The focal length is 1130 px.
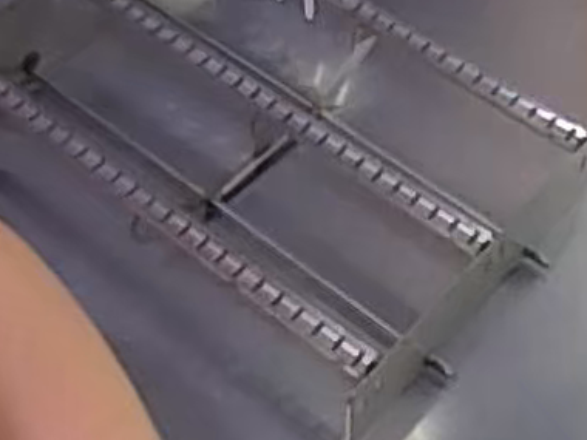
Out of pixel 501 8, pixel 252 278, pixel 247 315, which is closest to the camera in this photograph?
pixel 252 278

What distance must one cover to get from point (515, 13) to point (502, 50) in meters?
0.032

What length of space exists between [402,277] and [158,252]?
133 mm

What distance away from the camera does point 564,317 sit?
59.2 cm

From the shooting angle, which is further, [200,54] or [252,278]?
[200,54]

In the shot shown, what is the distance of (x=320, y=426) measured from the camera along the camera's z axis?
60.6cm

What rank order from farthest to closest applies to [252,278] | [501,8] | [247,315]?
[501,8] → [247,315] → [252,278]

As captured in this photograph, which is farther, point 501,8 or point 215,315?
point 501,8

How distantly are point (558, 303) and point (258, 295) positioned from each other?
0.167 metres

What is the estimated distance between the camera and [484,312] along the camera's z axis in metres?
0.599

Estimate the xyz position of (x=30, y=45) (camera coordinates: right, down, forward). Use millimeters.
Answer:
(-154, -103, 688)

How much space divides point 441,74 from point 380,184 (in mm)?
91

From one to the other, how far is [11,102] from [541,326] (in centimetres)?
29.9

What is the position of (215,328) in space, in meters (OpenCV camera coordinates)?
(-0.042, 0.059, 0.629)

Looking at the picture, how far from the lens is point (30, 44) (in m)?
0.689

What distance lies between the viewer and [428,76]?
0.649 metres

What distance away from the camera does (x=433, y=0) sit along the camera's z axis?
76.7cm

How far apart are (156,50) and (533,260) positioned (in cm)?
23.9

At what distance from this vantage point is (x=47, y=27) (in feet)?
2.230

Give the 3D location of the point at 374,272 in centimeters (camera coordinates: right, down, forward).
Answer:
(4.5, 2.9, 62.3)

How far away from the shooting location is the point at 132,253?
64.7cm

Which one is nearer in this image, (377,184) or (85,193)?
(377,184)

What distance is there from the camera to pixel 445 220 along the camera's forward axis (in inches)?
21.81
